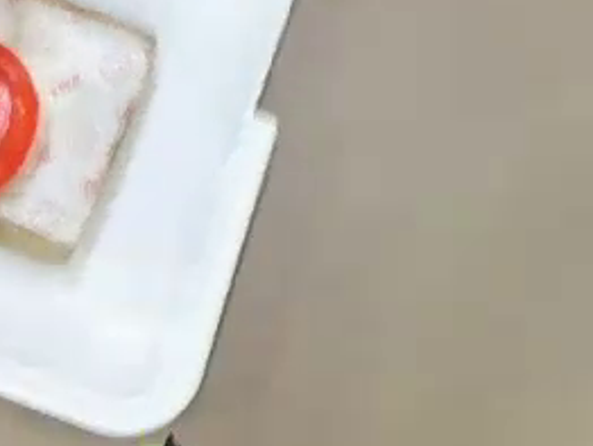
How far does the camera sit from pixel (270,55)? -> 16 in
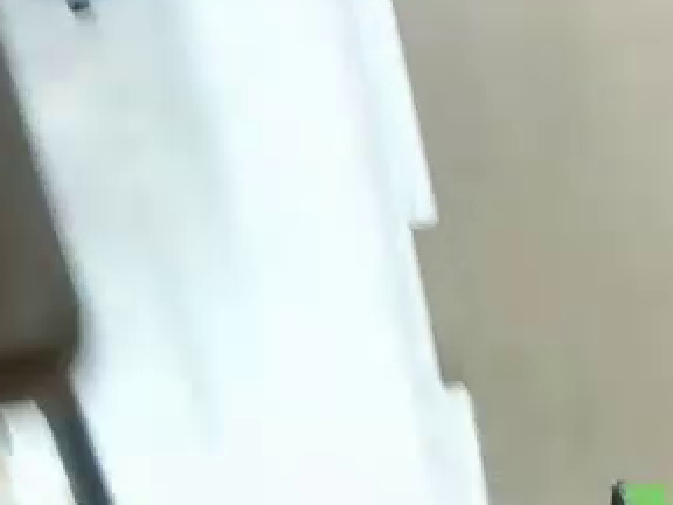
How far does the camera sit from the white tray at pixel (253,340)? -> 19 in
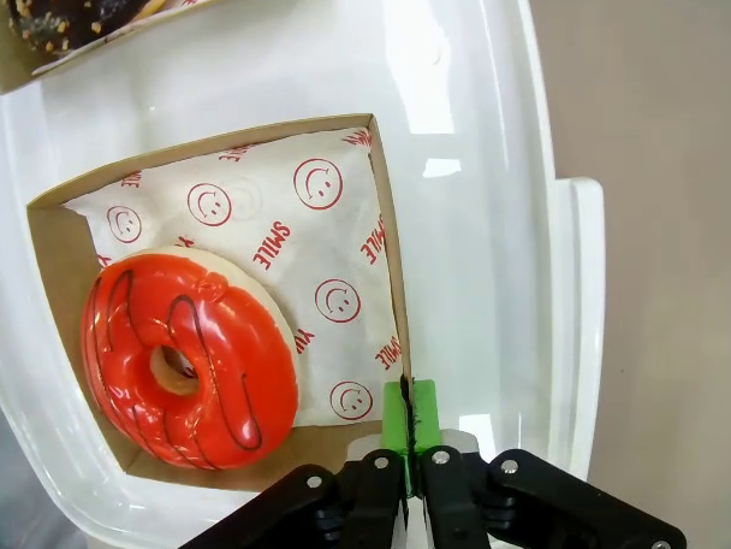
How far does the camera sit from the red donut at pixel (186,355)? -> 6 in
